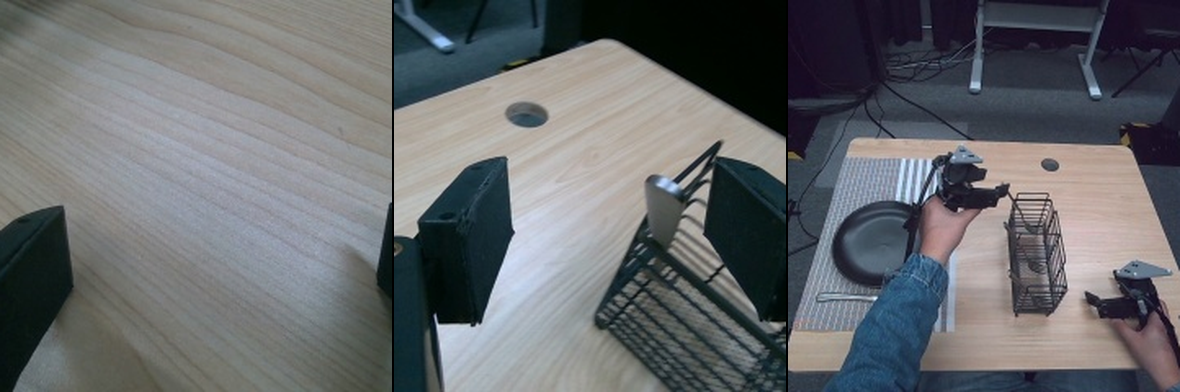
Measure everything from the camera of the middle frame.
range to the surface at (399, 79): 1.461m
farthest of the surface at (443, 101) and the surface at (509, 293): The surface at (443, 101)
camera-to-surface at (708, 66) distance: 1.104m
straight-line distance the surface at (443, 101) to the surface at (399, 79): 1.282m
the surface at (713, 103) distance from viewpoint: 0.504m
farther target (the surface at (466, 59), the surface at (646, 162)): The surface at (466, 59)
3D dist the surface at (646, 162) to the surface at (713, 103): 0.182m
